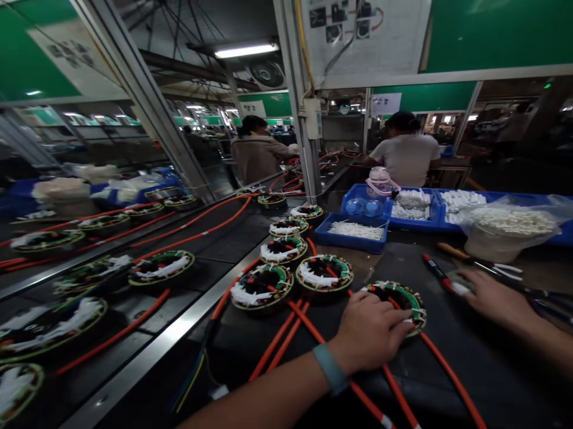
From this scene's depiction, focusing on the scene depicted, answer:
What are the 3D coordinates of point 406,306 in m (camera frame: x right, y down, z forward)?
(0.218, 0.228, 0.303)

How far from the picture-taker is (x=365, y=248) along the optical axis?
1.572ft

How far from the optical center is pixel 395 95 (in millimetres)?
1546

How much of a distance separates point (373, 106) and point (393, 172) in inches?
39.68

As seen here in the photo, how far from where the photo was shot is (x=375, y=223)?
54.2cm

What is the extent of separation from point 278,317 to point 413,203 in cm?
61.8

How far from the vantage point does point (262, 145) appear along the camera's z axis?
1.663 meters

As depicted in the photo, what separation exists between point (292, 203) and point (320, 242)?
418mm

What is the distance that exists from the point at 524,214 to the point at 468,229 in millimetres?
127

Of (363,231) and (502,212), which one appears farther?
(363,231)

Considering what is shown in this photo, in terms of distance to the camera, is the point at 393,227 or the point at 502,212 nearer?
the point at 502,212

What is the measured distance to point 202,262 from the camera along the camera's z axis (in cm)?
58.9

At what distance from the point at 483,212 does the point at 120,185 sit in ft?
4.432

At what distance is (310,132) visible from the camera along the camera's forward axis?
565 millimetres

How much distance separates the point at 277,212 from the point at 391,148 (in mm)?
975

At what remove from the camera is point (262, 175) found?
1809 mm

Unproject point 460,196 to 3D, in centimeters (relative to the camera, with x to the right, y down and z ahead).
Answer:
(57.3, -7.9, 49.6)

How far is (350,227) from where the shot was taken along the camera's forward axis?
566mm

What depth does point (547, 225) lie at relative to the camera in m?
0.257

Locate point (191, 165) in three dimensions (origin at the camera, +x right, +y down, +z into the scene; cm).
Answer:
(-38.4, -27.7, 93.6)
